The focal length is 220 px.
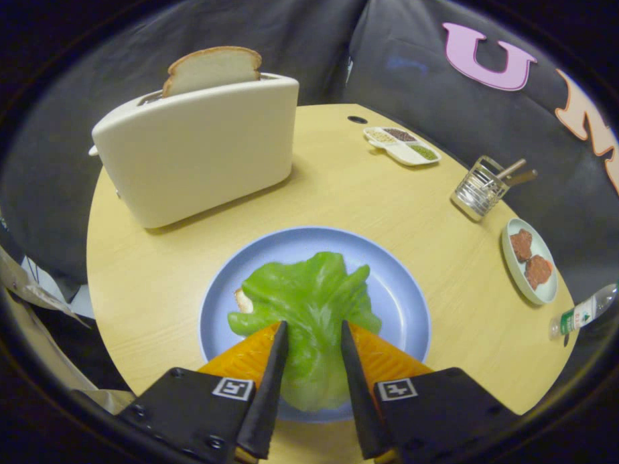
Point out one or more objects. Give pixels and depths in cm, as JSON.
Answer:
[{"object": "leafy greens", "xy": [311, 300], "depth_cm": 15.1}, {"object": "round wooden table", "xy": [150, 286], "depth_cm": 19.1}, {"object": "toaster", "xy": [203, 149], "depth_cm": 18.1}, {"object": "blue plate", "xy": [404, 293], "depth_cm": 19.6}]

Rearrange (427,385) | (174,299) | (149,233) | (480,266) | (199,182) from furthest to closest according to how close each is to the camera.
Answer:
(480,266) → (149,233) → (199,182) → (174,299) → (427,385)

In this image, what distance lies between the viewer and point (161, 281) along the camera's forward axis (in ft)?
0.648

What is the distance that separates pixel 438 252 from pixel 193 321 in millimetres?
315

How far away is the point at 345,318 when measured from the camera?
0.149m

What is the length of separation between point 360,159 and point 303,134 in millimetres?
137

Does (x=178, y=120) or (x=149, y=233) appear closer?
(x=178, y=120)

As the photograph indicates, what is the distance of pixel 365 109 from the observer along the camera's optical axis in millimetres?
618

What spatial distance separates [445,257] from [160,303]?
0.363 metres

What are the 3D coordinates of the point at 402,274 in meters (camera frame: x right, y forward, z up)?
(0.091, 0.199, -0.048)

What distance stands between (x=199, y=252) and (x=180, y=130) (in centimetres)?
15.1

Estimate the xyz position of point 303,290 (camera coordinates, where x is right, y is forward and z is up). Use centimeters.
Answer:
(-0.5, 15.8, -5.0)

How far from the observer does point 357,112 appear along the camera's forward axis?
57.7cm

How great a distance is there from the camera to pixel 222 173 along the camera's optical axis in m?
0.220

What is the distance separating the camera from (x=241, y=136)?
19.4 centimetres

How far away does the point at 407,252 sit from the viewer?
0.862ft

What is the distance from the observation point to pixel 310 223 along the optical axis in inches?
10.68

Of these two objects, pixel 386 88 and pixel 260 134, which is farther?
pixel 386 88
